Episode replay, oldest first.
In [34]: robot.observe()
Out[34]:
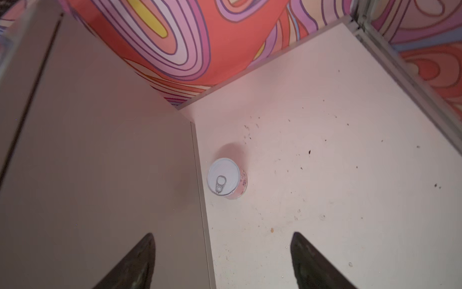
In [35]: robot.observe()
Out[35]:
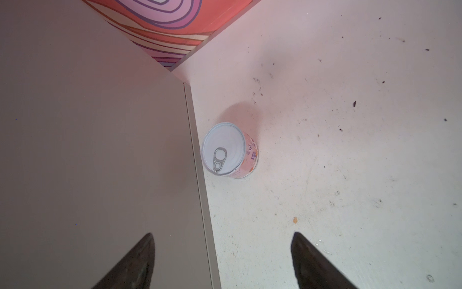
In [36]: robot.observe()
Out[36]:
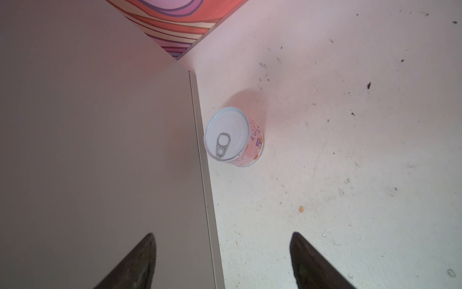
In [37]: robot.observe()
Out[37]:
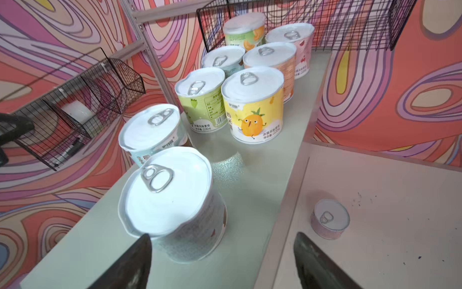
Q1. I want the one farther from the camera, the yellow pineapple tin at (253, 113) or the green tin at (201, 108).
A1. the green tin

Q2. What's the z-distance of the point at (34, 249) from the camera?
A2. 20.6 inches.

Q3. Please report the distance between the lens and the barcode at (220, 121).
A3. Somewhere near 10.0 inches.

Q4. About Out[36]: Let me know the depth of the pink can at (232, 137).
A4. It's about 9.2 inches away.

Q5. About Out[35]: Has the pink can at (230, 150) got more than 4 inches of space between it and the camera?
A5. Yes

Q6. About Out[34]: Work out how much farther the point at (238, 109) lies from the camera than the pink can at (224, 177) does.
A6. By about 4.7 inches.

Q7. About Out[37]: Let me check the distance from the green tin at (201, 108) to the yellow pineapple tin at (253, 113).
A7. Approximately 3.1 inches.

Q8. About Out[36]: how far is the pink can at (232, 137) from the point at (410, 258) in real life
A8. My estimate is 8.5 inches.

